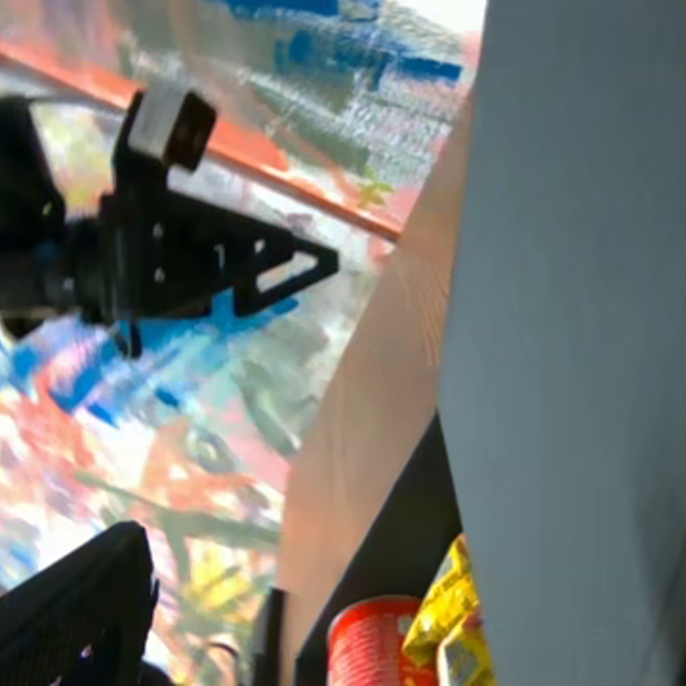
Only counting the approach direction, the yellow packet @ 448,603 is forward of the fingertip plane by 0.129 m.
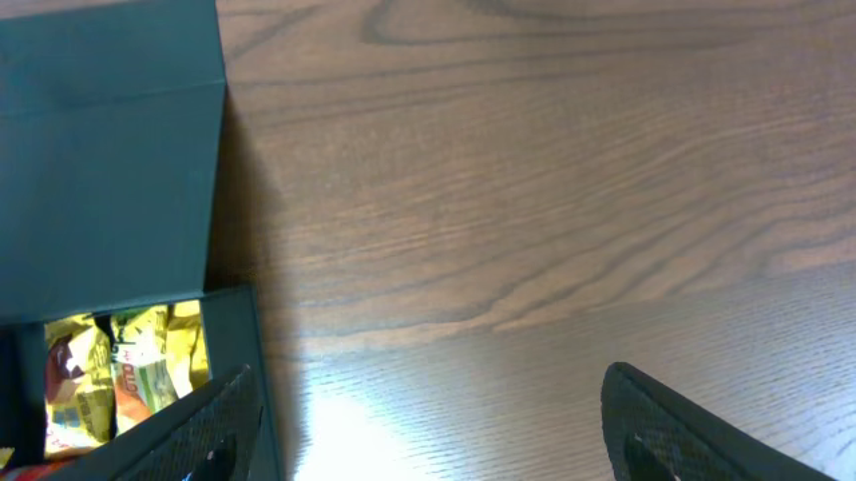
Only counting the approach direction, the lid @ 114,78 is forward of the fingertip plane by 0.296 m.
